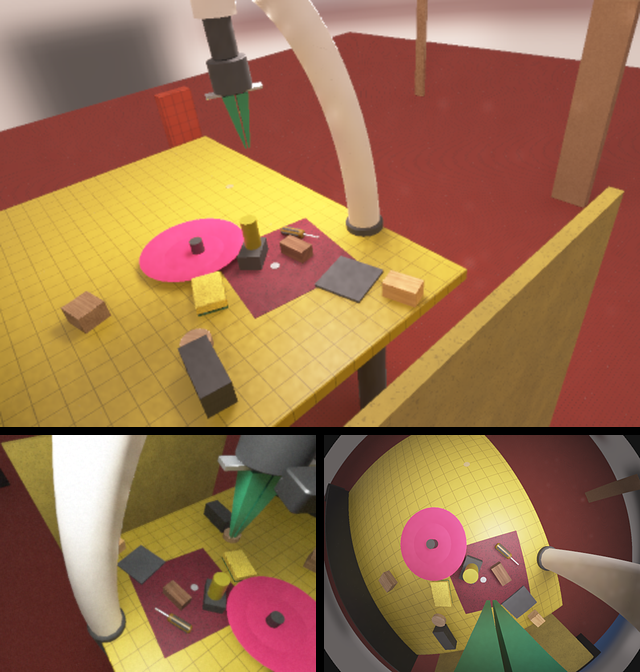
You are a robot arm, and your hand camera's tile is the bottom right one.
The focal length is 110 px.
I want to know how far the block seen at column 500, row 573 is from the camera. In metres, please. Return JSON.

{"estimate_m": 0.346}

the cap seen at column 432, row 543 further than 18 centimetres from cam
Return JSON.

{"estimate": true}

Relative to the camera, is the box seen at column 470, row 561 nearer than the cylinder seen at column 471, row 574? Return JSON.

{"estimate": false}

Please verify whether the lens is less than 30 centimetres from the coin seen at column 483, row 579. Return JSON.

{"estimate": false}

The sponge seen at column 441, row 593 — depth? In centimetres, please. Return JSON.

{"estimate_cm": 35.1}

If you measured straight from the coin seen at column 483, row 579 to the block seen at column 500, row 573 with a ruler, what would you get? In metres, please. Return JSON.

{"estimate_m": 0.067}

